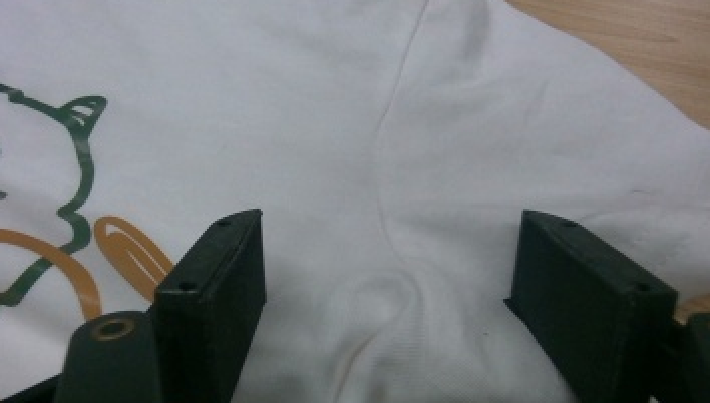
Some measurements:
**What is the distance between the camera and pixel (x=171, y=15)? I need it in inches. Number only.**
6.4

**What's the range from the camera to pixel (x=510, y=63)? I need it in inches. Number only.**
4.9

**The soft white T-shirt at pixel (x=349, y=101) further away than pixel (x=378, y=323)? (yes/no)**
yes

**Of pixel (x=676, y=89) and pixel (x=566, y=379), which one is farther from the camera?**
pixel (x=676, y=89)

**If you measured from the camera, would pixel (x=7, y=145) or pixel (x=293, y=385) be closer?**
pixel (x=293, y=385)

